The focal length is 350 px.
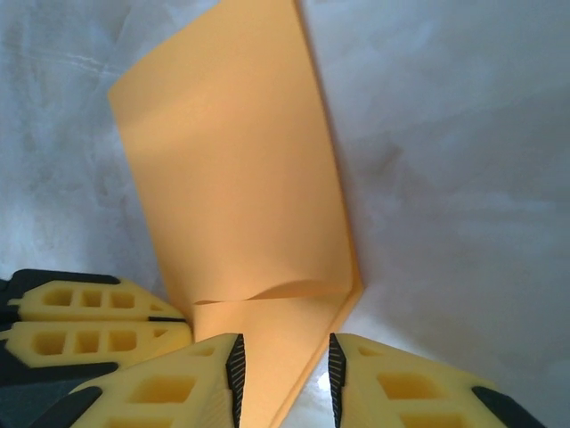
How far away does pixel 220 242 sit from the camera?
138 mm

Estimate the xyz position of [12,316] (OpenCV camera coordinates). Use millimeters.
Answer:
(-98, 35, 124)

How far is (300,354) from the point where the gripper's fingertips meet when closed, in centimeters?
3.0

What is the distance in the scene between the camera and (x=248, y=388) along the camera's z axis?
138 mm

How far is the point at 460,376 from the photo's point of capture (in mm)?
67

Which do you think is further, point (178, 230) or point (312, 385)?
point (178, 230)

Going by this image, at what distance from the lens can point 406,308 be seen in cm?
9.7

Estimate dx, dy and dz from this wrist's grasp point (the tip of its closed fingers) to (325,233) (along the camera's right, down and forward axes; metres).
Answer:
(0.012, -0.031, 0.016)

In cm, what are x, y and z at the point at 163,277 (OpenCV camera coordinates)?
(-5.7, 2.8, 16.4)

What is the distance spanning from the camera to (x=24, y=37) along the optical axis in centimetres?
22.1

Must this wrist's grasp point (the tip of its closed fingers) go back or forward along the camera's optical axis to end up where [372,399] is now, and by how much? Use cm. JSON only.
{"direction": "back", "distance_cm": 3.3}

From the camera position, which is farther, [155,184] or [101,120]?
[101,120]

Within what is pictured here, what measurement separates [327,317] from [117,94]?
0.143 meters

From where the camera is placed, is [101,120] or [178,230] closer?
[178,230]

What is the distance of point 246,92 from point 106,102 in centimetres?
9.5

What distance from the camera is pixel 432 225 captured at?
3.57 inches

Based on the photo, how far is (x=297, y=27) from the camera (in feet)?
0.347

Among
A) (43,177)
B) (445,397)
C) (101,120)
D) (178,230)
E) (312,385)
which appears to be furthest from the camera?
(43,177)

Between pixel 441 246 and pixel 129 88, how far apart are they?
149mm

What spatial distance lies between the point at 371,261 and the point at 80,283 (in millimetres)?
122

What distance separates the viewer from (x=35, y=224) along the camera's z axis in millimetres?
250

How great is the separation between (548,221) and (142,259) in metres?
0.162

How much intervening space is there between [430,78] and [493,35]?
0.050 ft

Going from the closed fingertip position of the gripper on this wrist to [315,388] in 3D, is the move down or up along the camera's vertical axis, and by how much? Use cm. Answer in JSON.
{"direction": "down", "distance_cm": 2.3}

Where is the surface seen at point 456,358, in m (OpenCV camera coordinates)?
(0.045, 0.037, 0.091)

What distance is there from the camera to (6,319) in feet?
0.407

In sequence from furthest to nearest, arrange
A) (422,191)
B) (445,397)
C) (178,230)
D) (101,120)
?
(101,120) → (178,230) → (422,191) → (445,397)
